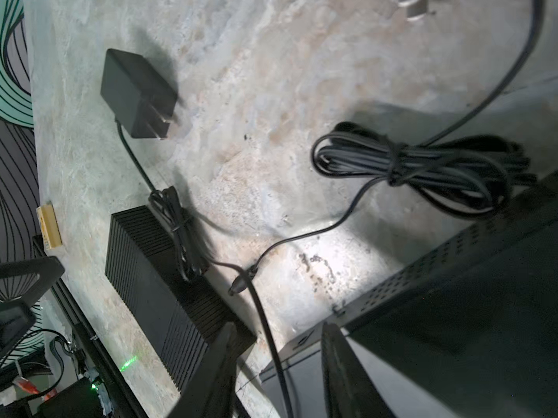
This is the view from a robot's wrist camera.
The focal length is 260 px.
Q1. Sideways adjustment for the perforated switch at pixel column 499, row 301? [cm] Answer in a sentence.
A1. My estimate is 6.0 centimetres to the right.

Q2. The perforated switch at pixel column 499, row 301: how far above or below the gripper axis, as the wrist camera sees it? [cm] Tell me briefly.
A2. 3.0 centimetres up in the tool frame.

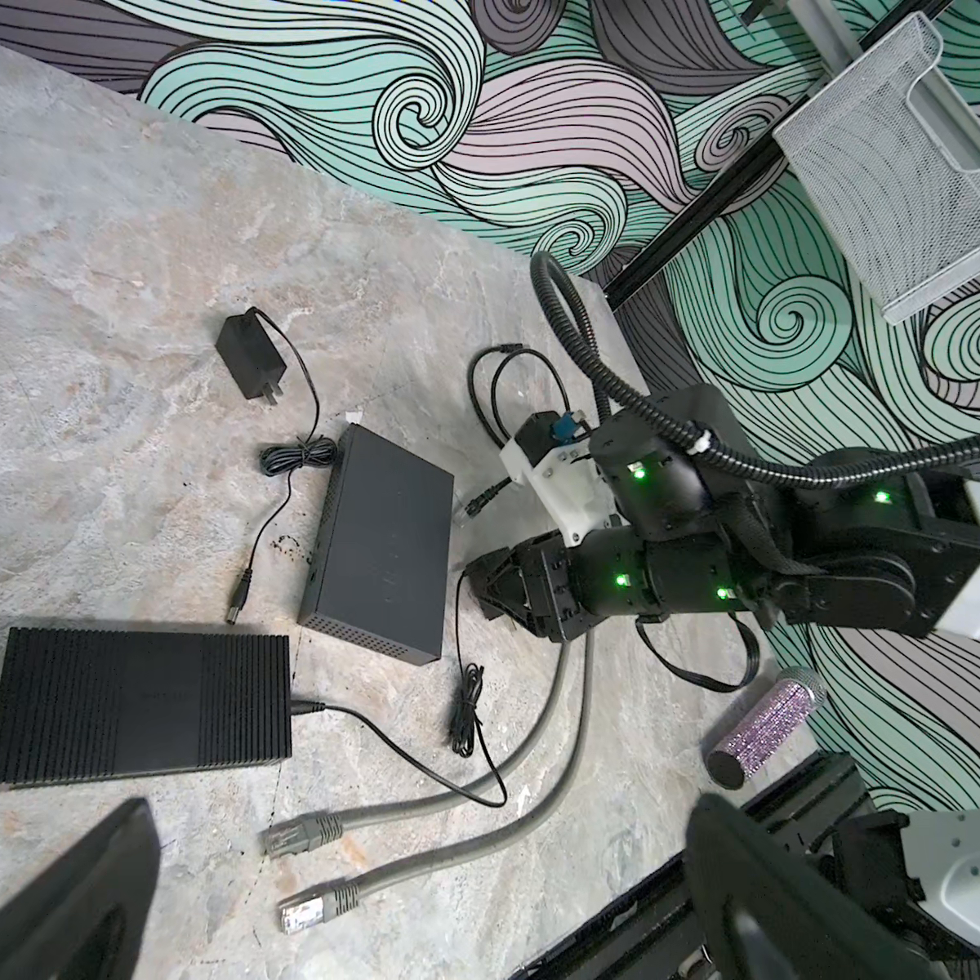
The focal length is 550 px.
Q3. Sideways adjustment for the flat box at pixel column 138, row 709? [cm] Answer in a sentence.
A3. My estimate is 14.1 centimetres to the left.

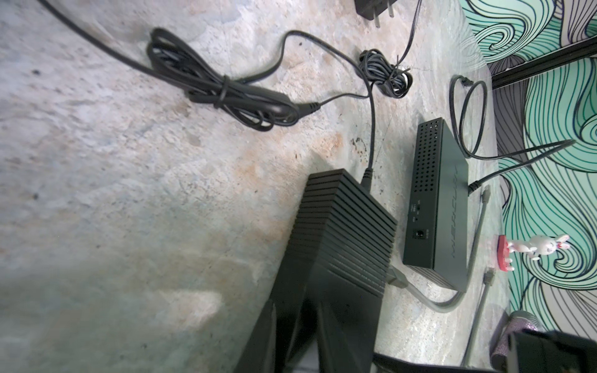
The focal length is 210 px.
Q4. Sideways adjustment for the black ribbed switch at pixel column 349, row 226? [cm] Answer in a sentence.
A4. My estimate is 3.1 centimetres to the right.

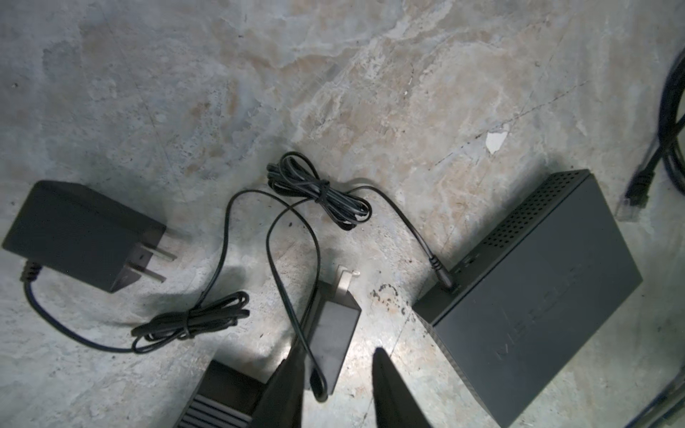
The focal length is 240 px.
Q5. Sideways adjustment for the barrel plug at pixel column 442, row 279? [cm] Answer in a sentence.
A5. My estimate is 7.5 centimetres to the right.

